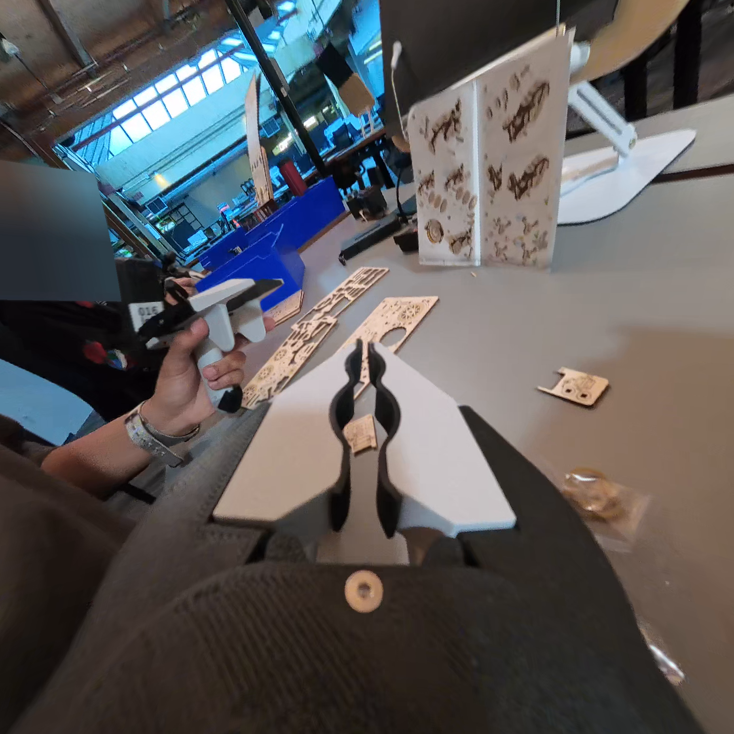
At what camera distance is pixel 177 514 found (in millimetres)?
64

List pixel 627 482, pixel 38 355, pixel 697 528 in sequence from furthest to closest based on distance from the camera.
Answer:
1. pixel 38 355
2. pixel 627 482
3. pixel 697 528

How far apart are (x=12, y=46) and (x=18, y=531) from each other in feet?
19.340

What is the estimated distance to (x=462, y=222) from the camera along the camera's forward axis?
0.356 meters

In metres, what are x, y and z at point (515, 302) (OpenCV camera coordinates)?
(0.134, -0.058, 0.287)

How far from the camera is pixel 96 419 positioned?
398.5 cm

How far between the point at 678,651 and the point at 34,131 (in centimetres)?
706.4

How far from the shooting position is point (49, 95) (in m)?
4.333

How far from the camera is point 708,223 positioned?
0.785ft

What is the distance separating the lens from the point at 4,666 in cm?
17.9

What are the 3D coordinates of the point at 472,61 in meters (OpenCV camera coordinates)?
(0.099, -0.287, 0.304)

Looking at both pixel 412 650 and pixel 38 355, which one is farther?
pixel 38 355

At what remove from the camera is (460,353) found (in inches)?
10.87

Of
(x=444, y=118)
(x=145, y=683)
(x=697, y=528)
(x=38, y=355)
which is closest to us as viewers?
(x=145, y=683)

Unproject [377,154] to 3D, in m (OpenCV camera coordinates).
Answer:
(0.101, -2.017, 3.044)

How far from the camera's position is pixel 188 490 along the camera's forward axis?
69 mm

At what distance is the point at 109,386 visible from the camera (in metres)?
1.100

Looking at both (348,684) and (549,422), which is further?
(549,422)

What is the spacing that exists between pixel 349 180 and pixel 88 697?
4463 mm

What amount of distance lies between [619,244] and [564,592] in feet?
1.047

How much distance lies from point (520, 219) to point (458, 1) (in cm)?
20.8

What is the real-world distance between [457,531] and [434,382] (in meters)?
0.209

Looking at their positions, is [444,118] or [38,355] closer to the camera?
[444,118]
